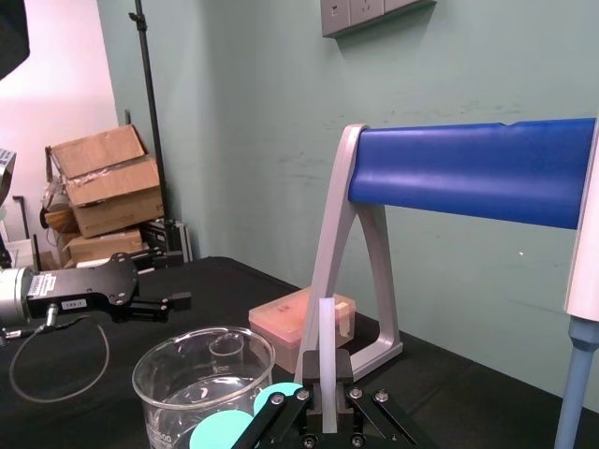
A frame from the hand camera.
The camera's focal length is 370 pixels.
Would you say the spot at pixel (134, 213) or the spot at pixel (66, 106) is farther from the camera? The spot at pixel (66, 106)
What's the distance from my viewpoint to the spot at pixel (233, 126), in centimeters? ~124.7 cm
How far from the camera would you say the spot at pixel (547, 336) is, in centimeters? ~61.3 cm
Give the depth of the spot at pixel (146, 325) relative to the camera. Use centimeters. ~55.0 cm
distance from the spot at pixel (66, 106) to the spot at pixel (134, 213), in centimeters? ~99.2 cm
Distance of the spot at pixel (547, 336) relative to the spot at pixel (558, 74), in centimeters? ~41.5 cm
